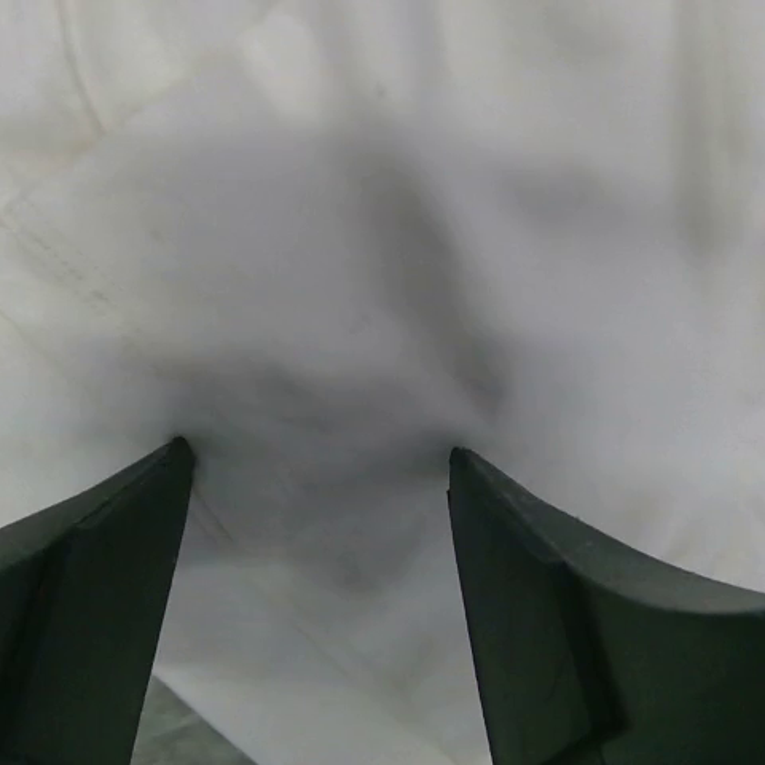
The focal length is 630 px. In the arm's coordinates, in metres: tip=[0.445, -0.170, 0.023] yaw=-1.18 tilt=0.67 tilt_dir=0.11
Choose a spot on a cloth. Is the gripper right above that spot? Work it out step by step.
Cloth: at (338, 243)
Where the gripper would land: (313, 453)
Gap right in the image ≈ 0.006 m
Gap up in the image ≈ 0.051 m
Image right, in the arm's axes = (cos(yaw), sin(yaw)) = (cos(-1.18), sin(-1.18)) = (0.381, -0.925)
Image up, in the arm's axes = (-sin(yaw), cos(yaw)) = (0.925, 0.381)
Move = gap right × image right + gap up × image up = 0.006 × (0.381, -0.925) + 0.051 × (0.925, 0.381) = (0.049, 0.014) m
New position = tip + move = (0.445, -0.170) + (0.049, 0.014) = (0.494, -0.156) m
Length of the move = √(0.049² + 0.014²) = 0.051 m
Lined up (within 0.02 m)? 0.051 ≥ 0.02, so no
